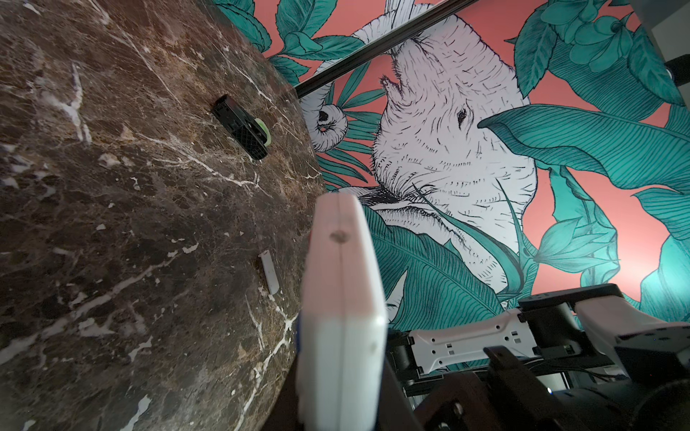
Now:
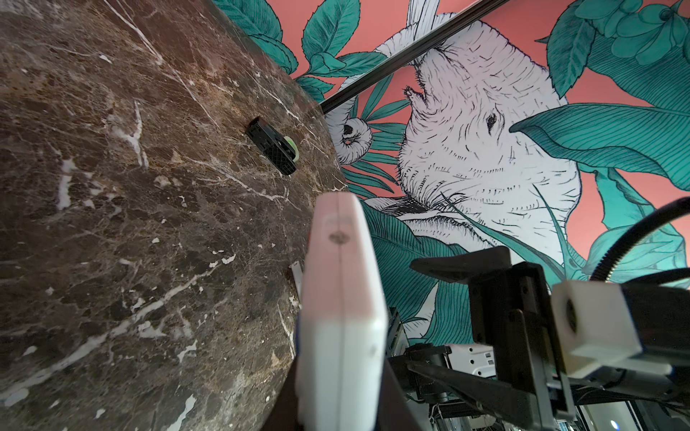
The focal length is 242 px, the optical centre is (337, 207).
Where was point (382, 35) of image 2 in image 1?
[360, 20]
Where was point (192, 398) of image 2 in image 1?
[146, 398]
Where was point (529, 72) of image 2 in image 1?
[497, 70]
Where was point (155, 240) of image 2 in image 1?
[101, 227]
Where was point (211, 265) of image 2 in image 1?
[170, 255]
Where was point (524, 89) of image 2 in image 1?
[492, 87]
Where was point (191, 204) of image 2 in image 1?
[145, 187]
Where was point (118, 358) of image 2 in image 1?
[53, 362]
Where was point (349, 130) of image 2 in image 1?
[325, 117]
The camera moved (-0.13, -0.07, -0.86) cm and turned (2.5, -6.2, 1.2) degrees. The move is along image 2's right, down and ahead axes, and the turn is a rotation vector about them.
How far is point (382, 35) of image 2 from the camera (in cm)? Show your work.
In image 1: (360, 20)
Lens distortion: small, but non-square pixels can throw off triangulation
Depth ≈ 73.8 cm
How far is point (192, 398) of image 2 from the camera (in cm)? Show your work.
In image 1: (146, 398)
Lens distortion: small, but non-square pixels can throw off triangulation
Depth ≈ 20.2 cm
